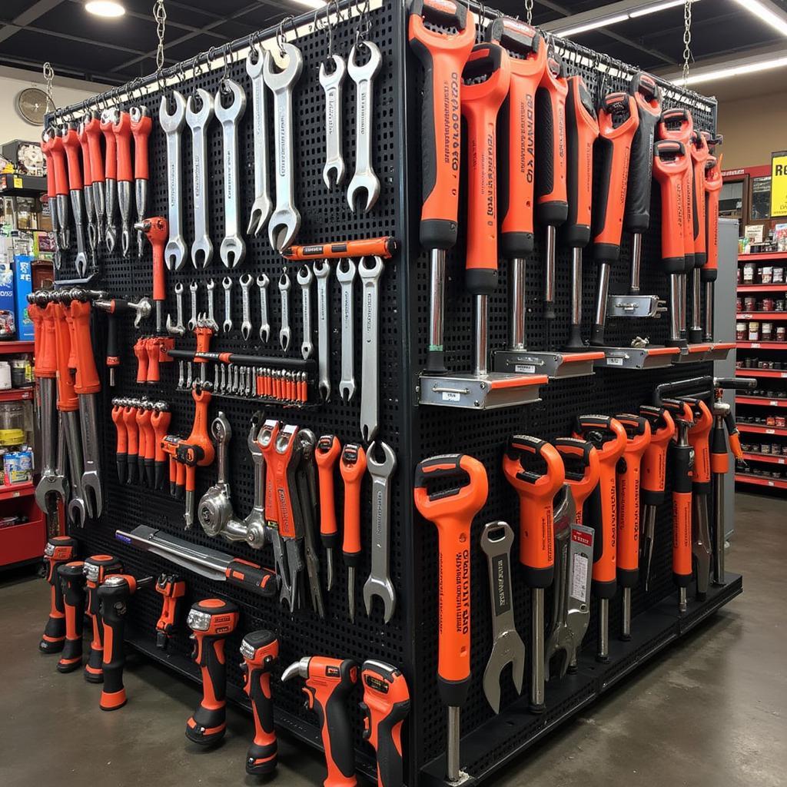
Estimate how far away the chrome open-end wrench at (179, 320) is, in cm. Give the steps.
Edges: (176, 283), (178, 335)
True span parallel to the image plane ~ 19.4 cm
Span in pixels = sqrt((178 - 176)**2 + (335 - 283)**2) = 52 px
Focal length ~ 730 px
Distance from the camera = focal length * true span / span in pixels = 730 * 19.4 / 52 = 272.3 cm
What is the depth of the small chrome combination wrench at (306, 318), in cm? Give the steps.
Edges: (304, 265), (305, 359)
True span parallel to the image plane ~ 28.4 cm
Span in pixels = sqrt((305 - 304)**2 + (359 - 265)**2) = 94 px
Distance from the camera = focal length * true span / span in pixels = 730 * 28.4 / 94 = 220.6 cm
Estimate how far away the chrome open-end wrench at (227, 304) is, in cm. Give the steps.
Edges: (227, 276), (227, 332)
True span parallel to the image plane ~ 19.3 cm
Span in pixels = 332 - 276 = 56 px
Distance from the camera = focal length * true span / span in pixels = 730 * 19.3 / 56 = 251.6 cm
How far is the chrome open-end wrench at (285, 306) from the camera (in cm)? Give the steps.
Edges: (284, 270), (285, 352)
True span parallel to the image plane ~ 25.7 cm
Span in pixels = sqrt((285 - 284)**2 + (352 - 270)**2) = 82 px
Distance from the camera = focal length * true span / span in pixels = 730 * 25.7 / 82 = 228.8 cm
